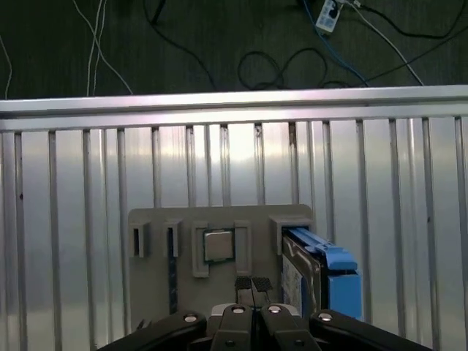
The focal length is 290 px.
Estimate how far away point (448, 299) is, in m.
0.34
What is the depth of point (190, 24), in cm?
118.9
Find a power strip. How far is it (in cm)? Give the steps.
Location: (325, 23)
Edges: (320, 12), (337, 19)
Span in pixels = √((337 - 320)² + (19 - 12)²) = 18 px
Actual span ≈ 7.5 cm
Depth = focal length × actual span / span in pixels = 290 × 7.5 / 18 = 120.8 cm
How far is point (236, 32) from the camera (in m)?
1.19
